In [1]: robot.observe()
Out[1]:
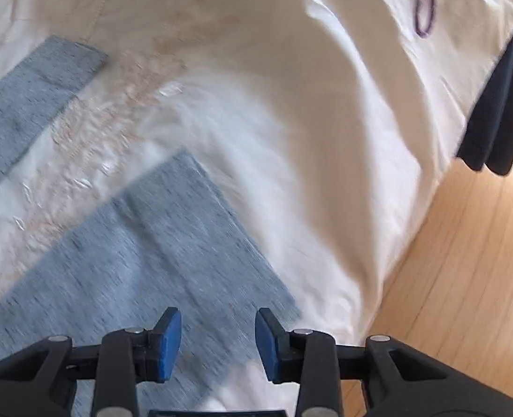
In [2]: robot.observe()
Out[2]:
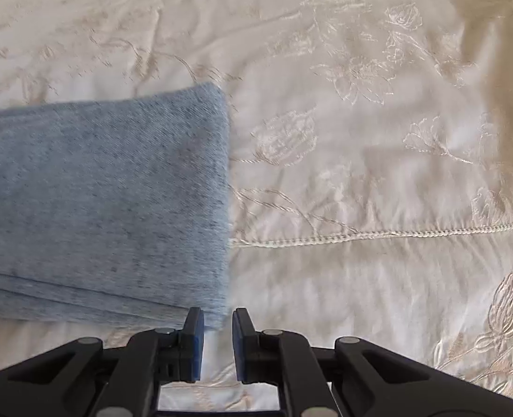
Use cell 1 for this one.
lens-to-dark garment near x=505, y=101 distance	398 millimeters
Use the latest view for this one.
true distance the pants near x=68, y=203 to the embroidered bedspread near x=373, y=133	214 millimeters
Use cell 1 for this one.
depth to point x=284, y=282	214 millimeters
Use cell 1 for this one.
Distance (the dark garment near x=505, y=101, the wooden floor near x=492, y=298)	567 millimeters
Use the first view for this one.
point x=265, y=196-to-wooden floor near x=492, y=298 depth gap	516 millimeters
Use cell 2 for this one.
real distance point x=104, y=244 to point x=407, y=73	279 millimeters
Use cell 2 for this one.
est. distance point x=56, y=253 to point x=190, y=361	139 millimeters
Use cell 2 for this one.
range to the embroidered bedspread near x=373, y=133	238 millimeters
